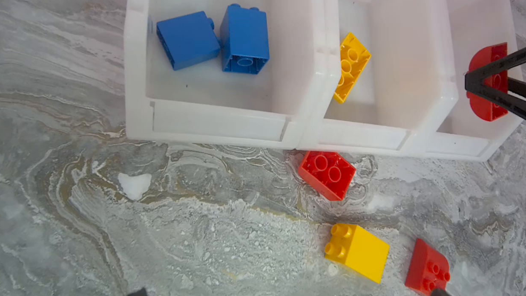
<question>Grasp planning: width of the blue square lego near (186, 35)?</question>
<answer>Side to side, the width of the blue square lego near (186, 35) is about 4.0 cm.</answer>
